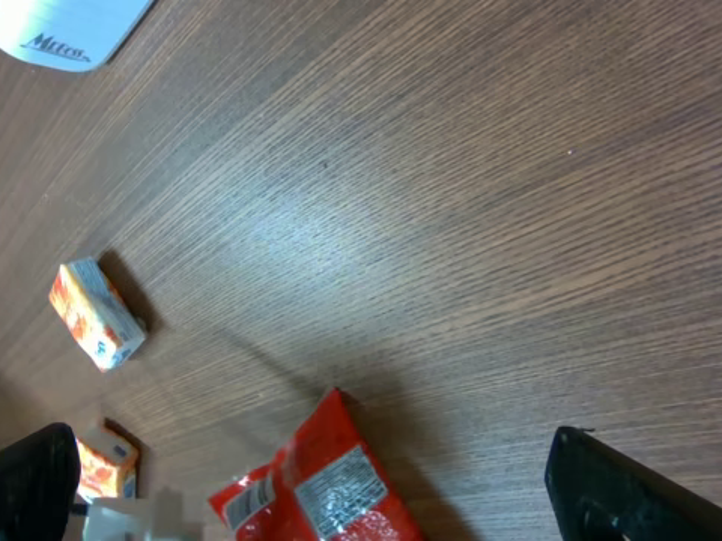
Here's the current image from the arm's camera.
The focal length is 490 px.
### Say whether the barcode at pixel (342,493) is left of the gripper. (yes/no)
No.

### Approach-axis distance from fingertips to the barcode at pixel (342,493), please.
0.115m from the fingertips.

